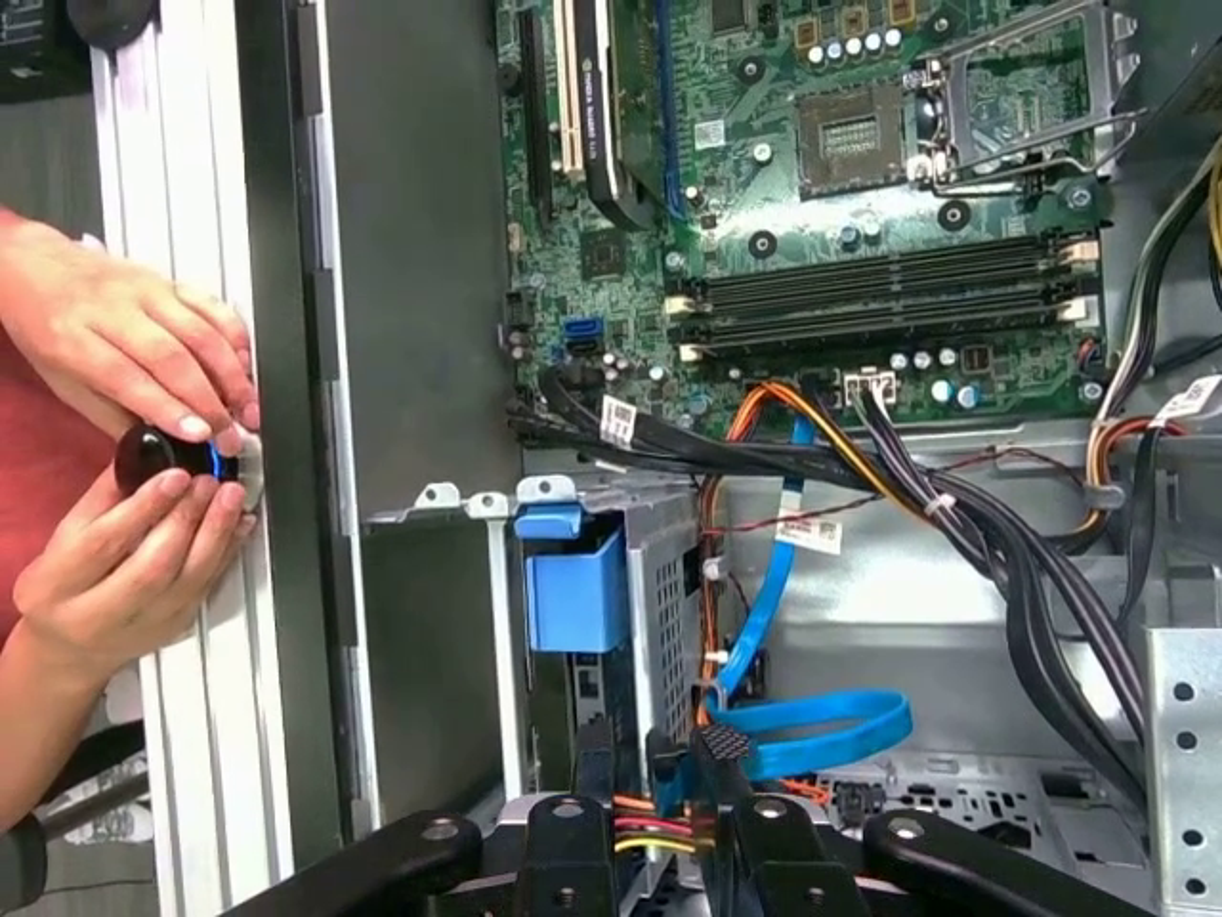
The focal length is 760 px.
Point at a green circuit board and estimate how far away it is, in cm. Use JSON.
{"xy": [745, 125], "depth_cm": 32.5}
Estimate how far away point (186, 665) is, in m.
0.471
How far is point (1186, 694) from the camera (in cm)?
15.4
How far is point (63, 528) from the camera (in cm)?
40.7
